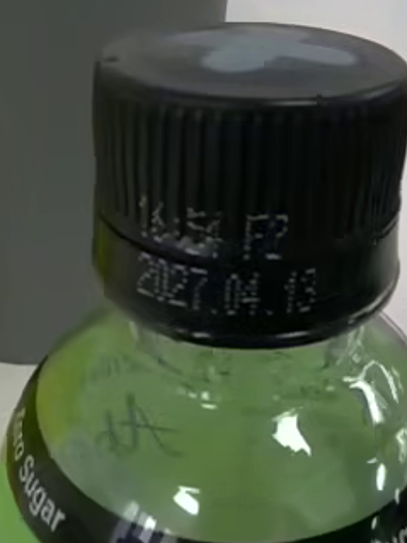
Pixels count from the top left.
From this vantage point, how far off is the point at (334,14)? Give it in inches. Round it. ~25 in
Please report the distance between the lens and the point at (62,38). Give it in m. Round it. ~0.25 m
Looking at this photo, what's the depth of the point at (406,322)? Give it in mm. ~378 mm
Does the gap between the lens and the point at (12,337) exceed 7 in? Yes
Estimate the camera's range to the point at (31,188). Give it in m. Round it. ~0.29 m
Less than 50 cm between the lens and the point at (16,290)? Yes
